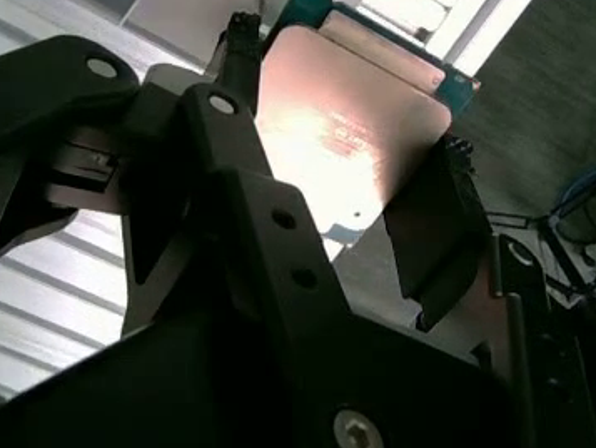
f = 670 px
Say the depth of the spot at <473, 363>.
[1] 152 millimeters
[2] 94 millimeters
2

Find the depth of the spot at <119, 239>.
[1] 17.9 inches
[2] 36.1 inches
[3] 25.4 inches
1

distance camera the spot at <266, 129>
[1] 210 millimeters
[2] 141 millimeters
2

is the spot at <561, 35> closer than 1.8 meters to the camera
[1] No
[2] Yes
2

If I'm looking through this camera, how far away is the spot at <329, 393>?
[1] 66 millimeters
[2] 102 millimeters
1

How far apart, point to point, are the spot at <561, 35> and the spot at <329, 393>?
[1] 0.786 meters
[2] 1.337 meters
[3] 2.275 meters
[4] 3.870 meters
2

